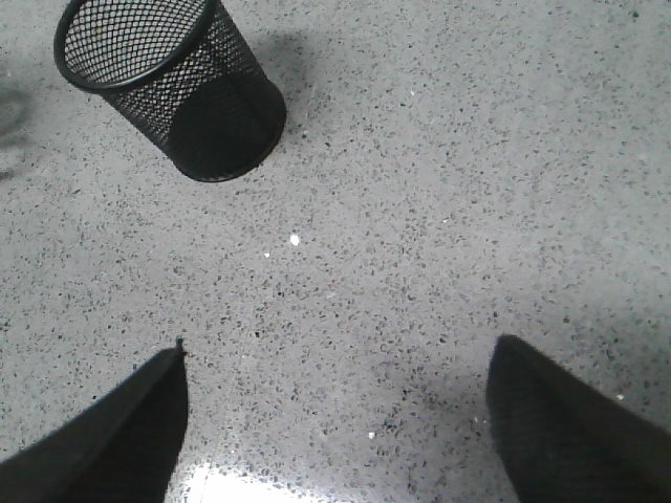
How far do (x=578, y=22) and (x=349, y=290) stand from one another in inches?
7.84

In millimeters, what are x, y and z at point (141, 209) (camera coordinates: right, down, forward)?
(-126, -20, 327)

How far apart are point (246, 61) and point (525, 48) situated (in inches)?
6.20

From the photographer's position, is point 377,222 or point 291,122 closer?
point 377,222

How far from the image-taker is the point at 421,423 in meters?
0.233

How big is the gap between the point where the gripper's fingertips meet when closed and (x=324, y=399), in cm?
13.9

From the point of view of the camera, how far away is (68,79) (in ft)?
0.806

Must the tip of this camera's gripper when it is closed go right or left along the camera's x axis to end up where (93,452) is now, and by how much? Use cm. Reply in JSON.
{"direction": "left", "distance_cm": 3.6}

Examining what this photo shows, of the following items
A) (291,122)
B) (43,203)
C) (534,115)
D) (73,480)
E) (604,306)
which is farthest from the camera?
(43,203)

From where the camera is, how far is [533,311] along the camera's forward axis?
238 mm

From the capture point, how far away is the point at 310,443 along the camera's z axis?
0.243 m

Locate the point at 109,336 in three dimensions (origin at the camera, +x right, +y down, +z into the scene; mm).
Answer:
(-132, 55, 296)

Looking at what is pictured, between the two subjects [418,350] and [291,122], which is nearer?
[418,350]

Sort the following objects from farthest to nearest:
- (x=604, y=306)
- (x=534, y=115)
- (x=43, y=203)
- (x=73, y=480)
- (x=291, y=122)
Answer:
(x=43, y=203), (x=291, y=122), (x=534, y=115), (x=604, y=306), (x=73, y=480)

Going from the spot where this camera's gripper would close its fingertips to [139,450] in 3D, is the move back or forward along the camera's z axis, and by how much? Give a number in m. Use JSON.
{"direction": "back", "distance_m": 0.030}

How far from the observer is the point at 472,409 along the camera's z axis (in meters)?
0.229

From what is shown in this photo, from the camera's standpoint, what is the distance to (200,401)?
26.6cm

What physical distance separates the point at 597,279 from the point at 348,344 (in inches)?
4.71

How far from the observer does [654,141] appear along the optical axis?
0.253 m

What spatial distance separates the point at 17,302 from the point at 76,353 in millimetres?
63

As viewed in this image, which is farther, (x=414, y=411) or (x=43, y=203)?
(x=43, y=203)

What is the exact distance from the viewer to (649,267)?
0.232 meters

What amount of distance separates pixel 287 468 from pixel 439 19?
0.271 metres

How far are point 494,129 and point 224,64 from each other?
14.6 cm

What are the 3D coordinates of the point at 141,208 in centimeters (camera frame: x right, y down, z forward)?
(-12.6, -2.1, 32.8)

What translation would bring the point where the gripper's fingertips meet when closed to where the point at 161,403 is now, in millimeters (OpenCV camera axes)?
(-34, -1, -21)

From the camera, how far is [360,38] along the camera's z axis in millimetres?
333
